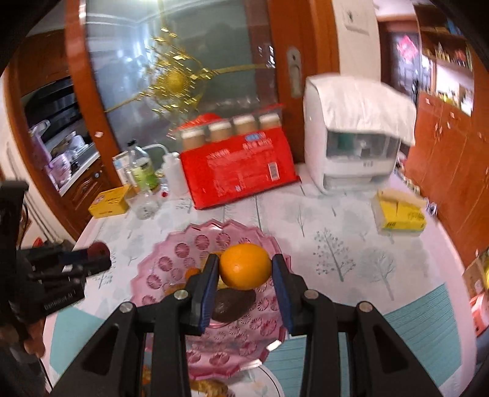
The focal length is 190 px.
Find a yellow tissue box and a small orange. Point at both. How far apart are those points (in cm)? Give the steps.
Yellow tissue box: at (393, 215), depth ≈ 31.8 cm
Small orange: at (245, 265), depth ≈ 10.8 cm
Offset across the image ≈ 32.8 cm
Depth offset = 31.8 - 10.8 = 21.0 cm
Distance = √(offset across the image² + depth offset²) = √(32.8² + 21.0²) = 38.9 cm
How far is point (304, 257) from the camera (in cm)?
34.8
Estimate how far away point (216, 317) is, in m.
0.25
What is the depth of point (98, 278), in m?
0.35
